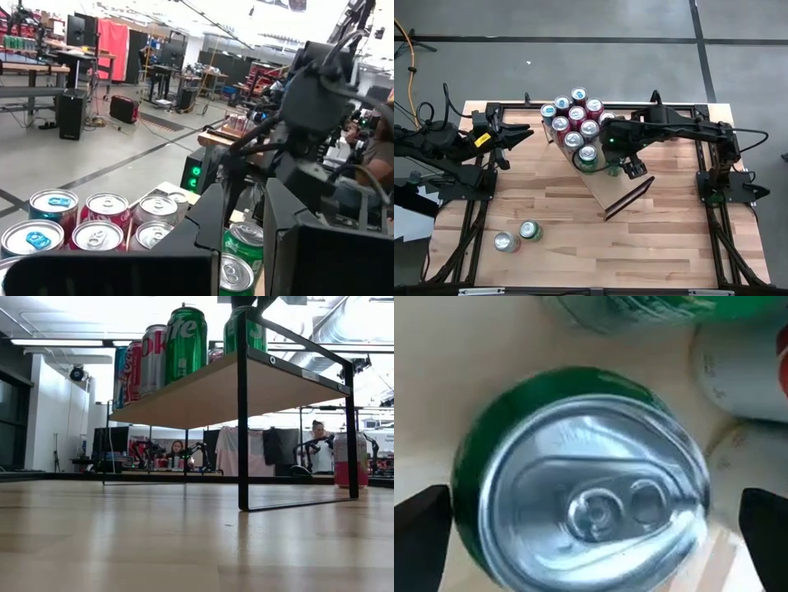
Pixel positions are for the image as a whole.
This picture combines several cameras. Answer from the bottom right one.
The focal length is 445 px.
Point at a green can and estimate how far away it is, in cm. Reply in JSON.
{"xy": [584, 489], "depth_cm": 10.3}
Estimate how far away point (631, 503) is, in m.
0.106
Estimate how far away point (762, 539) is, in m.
0.096
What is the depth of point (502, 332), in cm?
21.0
